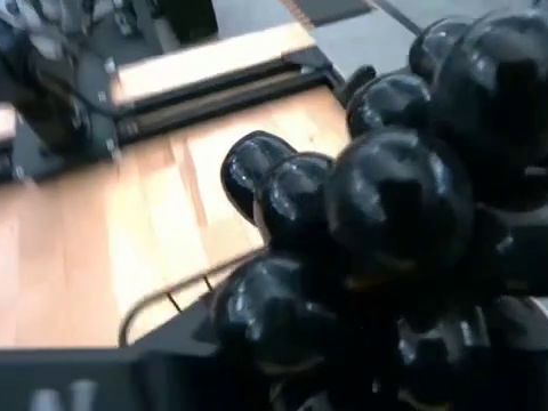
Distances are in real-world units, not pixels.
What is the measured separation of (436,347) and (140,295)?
1.166 ft

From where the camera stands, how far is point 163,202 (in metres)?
0.439

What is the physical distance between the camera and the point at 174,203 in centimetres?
43.7

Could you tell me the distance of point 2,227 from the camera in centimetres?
44.4

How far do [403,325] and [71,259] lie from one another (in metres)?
0.418

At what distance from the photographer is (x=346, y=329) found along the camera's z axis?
67 millimetres

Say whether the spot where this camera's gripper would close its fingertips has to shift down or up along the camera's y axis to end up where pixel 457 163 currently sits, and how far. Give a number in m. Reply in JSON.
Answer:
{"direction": "up", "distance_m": 0.026}

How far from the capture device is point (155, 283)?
0.378 meters

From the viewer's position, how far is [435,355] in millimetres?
60

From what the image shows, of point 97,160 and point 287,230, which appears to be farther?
point 97,160

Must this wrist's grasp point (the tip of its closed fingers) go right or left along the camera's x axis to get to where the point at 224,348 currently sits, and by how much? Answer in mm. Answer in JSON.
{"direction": "left", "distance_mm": 29}

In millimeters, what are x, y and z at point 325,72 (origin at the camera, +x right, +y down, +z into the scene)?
(76, -192, 527)

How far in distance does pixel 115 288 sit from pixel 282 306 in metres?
0.360

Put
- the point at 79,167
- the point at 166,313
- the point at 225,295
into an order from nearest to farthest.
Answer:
1. the point at 225,295
2. the point at 166,313
3. the point at 79,167

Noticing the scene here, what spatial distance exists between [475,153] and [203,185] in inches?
15.93

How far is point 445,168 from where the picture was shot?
0.195 ft

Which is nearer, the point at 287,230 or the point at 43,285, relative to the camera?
the point at 287,230

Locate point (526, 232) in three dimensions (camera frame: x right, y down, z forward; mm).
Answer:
(44, 5, 60)

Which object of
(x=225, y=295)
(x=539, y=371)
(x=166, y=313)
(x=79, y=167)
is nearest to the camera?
(x=539, y=371)

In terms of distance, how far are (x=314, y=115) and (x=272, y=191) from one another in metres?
0.445

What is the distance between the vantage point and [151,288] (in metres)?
0.376

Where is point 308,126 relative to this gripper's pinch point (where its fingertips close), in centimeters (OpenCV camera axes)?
(2.7, -12.5, 38.6)

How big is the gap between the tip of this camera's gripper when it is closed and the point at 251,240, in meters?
0.291

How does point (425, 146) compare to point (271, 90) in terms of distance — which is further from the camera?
point (271, 90)

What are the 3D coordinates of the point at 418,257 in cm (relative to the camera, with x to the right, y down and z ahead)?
(2.4, 0.9, 6.0)

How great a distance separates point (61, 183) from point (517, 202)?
512 mm

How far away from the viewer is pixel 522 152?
60mm
